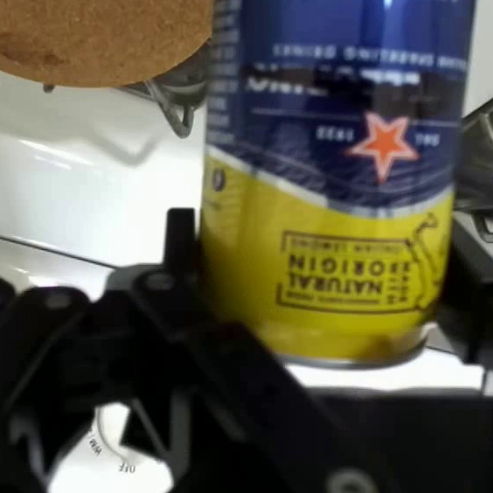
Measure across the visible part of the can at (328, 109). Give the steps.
Real span ≈ 5.1 cm
Endpoints: (207, 101), (460, 118)
Span in the image = √((460 - 207)² + (118 - 101)²) = 254 px
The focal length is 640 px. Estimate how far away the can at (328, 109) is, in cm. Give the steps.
Depth = focal length · real span / span in the image = 640 · 5.1 / 254 = 12.9 cm
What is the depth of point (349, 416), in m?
0.090
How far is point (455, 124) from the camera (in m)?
0.129
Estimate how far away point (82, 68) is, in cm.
37.7
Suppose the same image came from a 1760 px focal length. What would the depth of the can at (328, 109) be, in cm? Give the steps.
Depth = focal length · real span / span in the image = 1760 · 5.1 / 254 = 35.3 cm
